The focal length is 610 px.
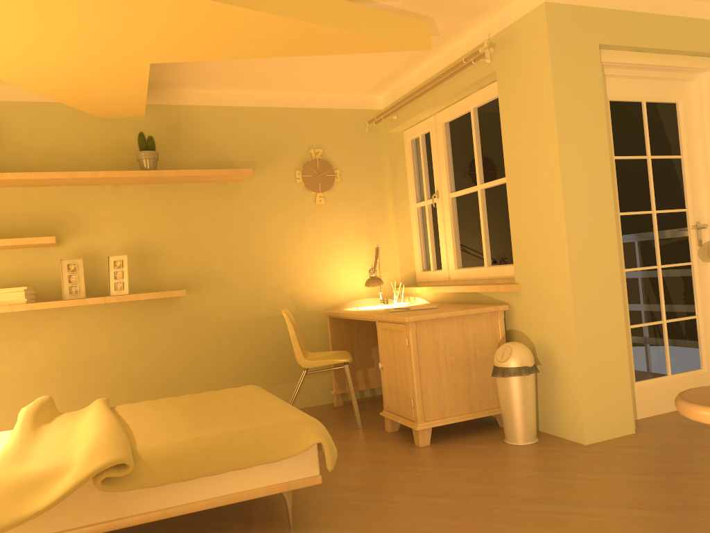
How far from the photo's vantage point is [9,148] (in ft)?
13.1

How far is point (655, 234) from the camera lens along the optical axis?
369 cm

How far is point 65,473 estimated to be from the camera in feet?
6.73

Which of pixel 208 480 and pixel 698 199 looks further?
pixel 698 199

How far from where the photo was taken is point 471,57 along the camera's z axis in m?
3.52

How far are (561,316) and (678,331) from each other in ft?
3.26

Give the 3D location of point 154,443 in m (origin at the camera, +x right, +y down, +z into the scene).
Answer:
(-0.73, 0.65, 2.25)

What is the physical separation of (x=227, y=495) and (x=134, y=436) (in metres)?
0.44

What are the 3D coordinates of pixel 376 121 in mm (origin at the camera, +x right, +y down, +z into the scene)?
(168, -1148, 4884)

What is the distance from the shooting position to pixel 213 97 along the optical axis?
4517 millimetres

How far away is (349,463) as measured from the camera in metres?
3.21

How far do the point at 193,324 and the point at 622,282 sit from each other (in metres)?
2.84

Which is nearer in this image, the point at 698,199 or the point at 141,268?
the point at 698,199

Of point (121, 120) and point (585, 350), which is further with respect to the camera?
point (121, 120)

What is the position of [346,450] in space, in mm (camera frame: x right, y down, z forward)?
(-48, 1030, 3441)

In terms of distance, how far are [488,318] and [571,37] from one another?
5.24 feet

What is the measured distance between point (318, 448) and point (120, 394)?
7.22ft

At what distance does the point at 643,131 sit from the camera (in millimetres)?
3688

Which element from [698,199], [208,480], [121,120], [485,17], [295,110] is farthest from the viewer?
[295,110]

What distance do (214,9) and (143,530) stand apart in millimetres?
2204

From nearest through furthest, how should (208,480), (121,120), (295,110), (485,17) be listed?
(208,480) < (485,17) < (121,120) < (295,110)

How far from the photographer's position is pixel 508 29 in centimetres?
348

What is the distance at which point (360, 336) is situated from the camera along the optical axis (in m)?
4.69
